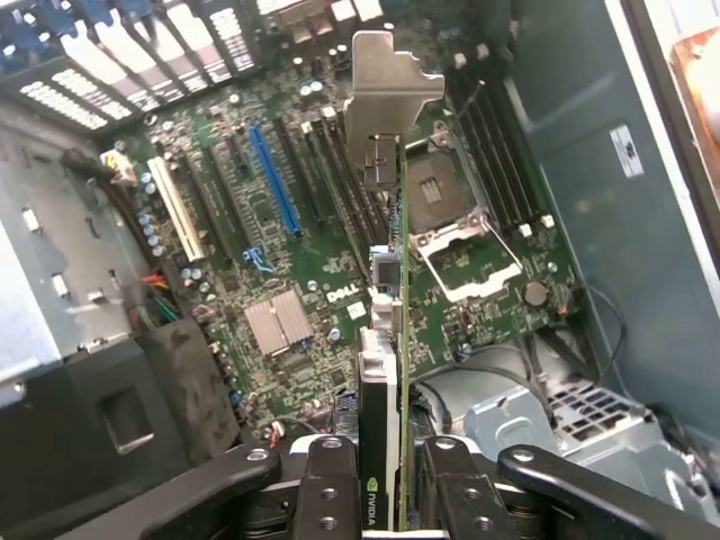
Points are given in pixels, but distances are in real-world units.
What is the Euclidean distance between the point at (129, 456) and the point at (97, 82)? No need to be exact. roughly 23 cm
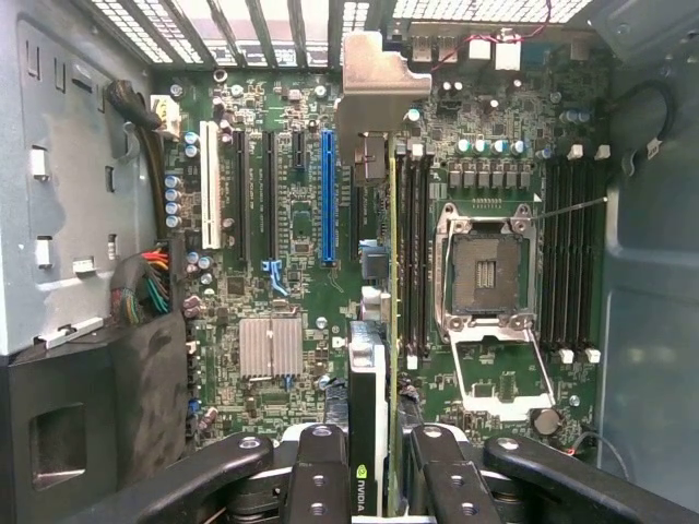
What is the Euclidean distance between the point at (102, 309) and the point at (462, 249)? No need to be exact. roughly 23 cm
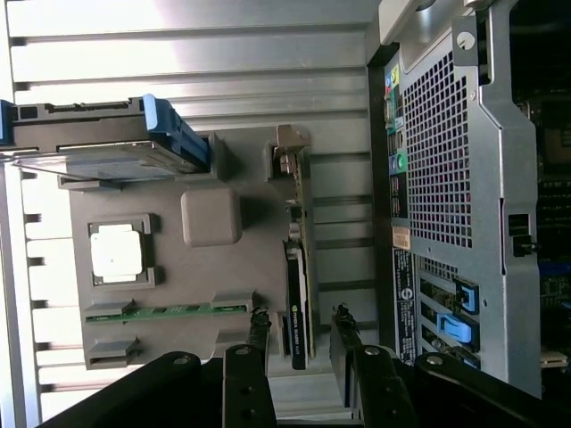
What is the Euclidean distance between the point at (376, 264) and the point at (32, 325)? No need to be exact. roughly 32 cm
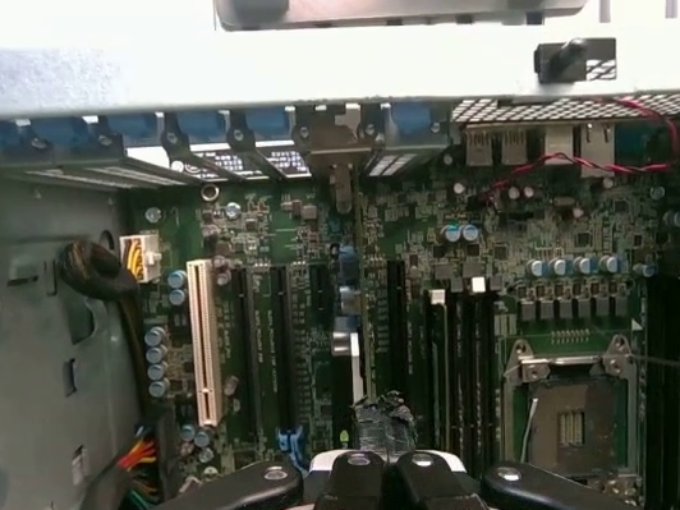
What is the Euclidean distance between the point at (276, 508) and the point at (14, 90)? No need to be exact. roughly 11 cm
